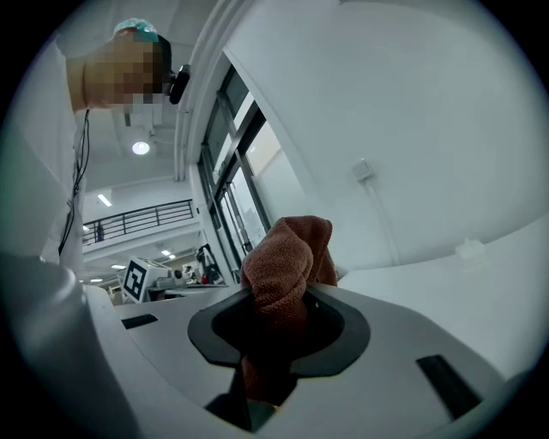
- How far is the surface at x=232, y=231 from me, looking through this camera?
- 281.3 cm
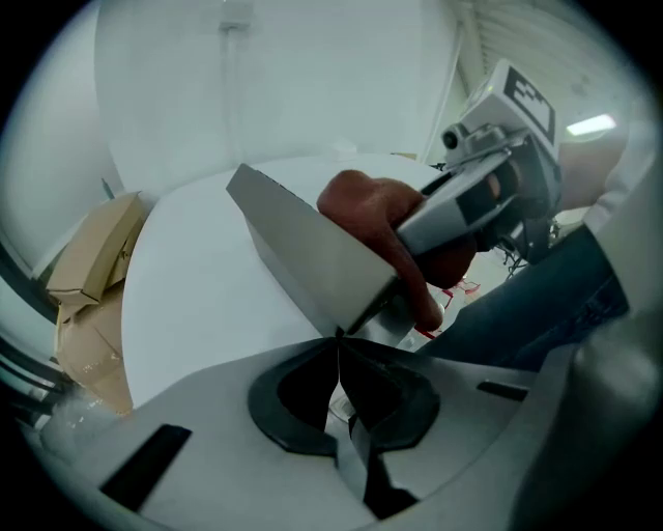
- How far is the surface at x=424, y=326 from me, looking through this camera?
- 9.4 cm
